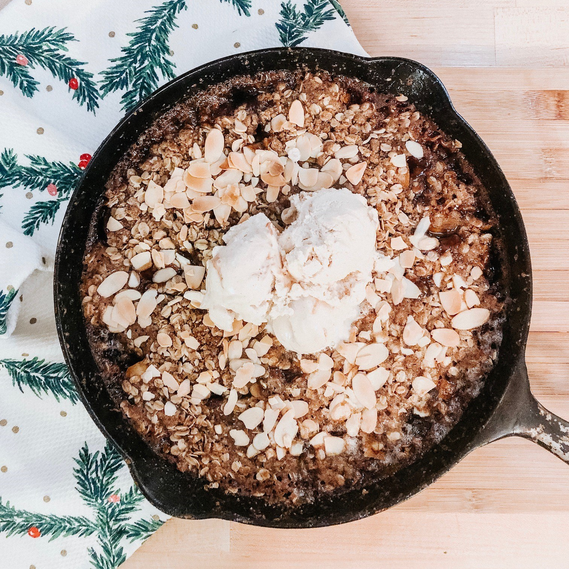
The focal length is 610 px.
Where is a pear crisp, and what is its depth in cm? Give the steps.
Location: (241, 361)
Edges: (272, 501), (309, 74)
Size in the image = √((309 − 272)² + (501 − 74)²) = 429 px
Real size ≈ 23.6 cm
Distance from the camera = focal length × real size ÷ size in the image = 610 × 23.6 ÷ 429 = 33.6 cm
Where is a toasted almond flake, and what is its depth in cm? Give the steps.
Location: (470, 318)
Edges: (450, 324), (489, 313)
Size in the image = √((489 − 450)² + (324 − 313)²) = 41 px
Real size ≈ 2.2 cm
Distance from the camera = focal length × real size ÷ size in the image = 610 × 2.2 ÷ 41 = 32.7 cm
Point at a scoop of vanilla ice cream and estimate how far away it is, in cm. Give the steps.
Location: (243, 274)
Edges: (225, 329), (263, 213)
Size in the image = √((263 − 225)² + (329 − 213)²) = 122 px
Real size ≈ 6.2 cm
Distance from the camera = focal length × real size ÷ size in the image = 610 × 6.2 ÷ 122 = 31.0 cm
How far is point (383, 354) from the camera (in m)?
0.33
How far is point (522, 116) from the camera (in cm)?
36.6
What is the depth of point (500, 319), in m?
0.35
